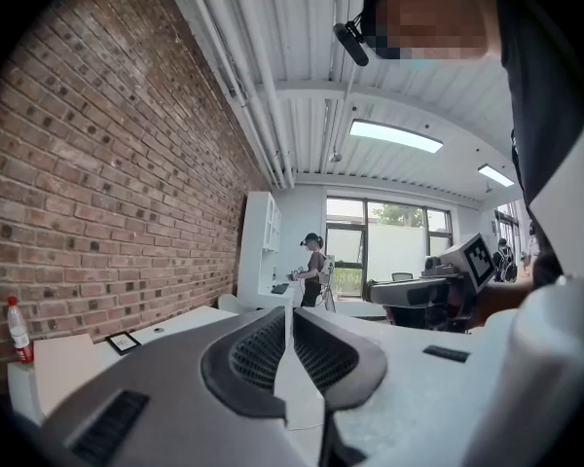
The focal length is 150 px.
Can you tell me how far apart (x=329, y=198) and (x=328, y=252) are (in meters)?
1.188

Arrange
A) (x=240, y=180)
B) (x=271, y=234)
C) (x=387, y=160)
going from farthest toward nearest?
(x=387, y=160) → (x=271, y=234) → (x=240, y=180)

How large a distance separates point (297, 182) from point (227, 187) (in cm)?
183.0

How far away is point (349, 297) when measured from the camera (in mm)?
2770

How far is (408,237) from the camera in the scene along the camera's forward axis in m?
2.893

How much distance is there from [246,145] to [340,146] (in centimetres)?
143.2

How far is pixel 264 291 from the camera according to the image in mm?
1586

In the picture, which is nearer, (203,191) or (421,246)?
(203,191)

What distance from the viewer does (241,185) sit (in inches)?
63.32

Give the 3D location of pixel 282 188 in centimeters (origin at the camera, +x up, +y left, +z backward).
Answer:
(89.3, 17.9, -281.0)

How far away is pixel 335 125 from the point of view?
5.041 feet

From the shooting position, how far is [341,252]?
117.86 inches

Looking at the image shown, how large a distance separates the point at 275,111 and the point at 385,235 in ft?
10.143

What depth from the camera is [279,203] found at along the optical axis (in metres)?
2.909

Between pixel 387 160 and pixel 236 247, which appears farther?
pixel 387 160

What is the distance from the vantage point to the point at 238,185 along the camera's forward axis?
154.0 cm

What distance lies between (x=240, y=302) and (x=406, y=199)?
3732mm

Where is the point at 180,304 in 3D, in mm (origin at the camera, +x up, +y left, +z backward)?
(-468, 738, -767)

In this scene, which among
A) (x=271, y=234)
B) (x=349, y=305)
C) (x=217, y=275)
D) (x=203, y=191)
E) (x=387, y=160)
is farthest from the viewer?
(x=349, y=305)

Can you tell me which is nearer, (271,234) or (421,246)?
(271,234)

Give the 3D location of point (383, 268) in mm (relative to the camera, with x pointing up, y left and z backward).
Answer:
(-736, -1988, -2835)

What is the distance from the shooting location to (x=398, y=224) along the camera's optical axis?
9.709ft

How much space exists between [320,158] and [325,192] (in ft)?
2.335
